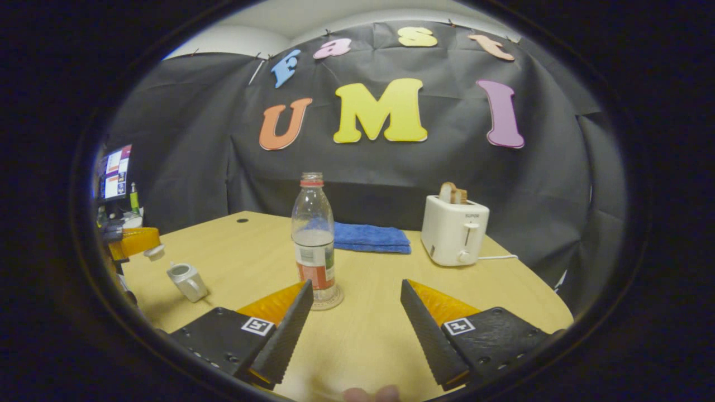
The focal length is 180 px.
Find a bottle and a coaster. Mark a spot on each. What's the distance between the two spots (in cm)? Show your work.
Bottle: at (311, 225), depth ≈ 23.4 cm
Coaster: at (324, 305), depth ≈ 24.9 cm
Difference in the image plane ≈ 15.6 cm
Depth difference = 24.9 − 23.4 = 1.5 cm
Straight-line distance = √(difference in the image plane² + depth difference²) = √(15.6² + 1.5²) = 15.7 cm
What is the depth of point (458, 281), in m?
0.31
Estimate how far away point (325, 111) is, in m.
0.69
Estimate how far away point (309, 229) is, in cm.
23.4
